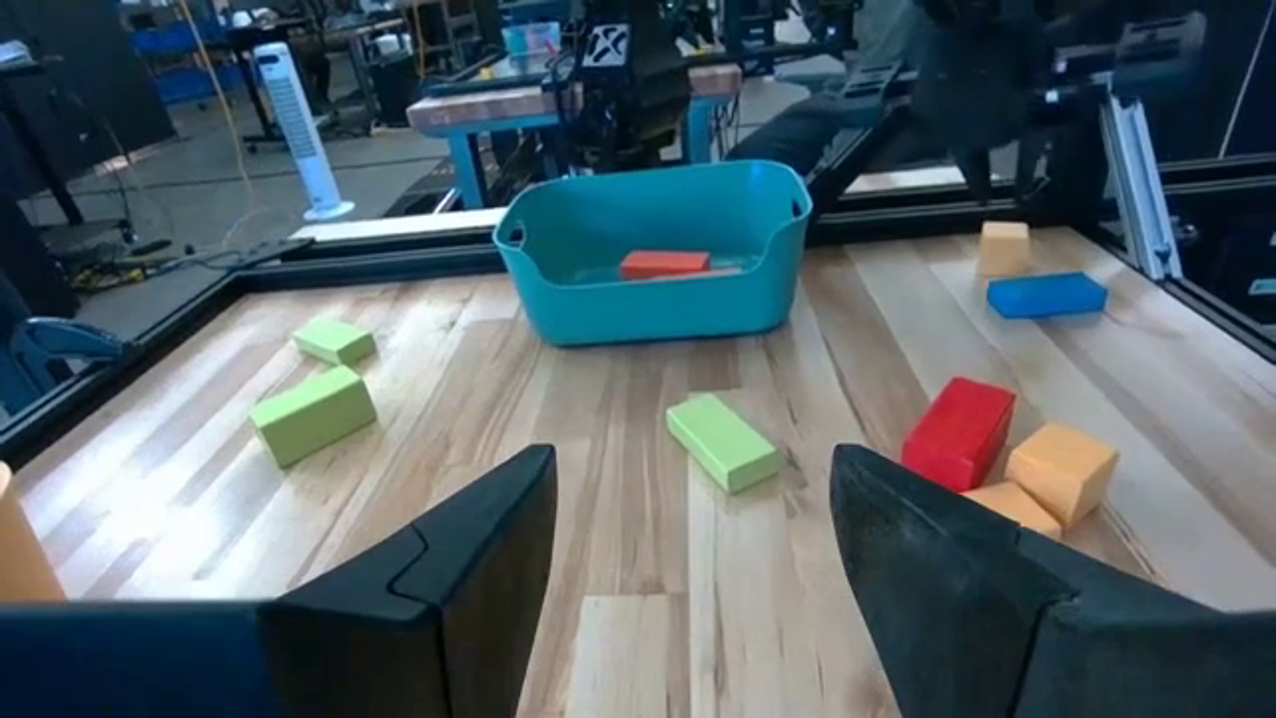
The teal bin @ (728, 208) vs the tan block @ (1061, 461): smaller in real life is the tan block.
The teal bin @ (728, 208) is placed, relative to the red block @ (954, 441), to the left in this shot.
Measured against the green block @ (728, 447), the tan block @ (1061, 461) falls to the right in the image.
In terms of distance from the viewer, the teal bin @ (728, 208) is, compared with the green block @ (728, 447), farther.
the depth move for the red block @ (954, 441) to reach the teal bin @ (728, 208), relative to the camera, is farther
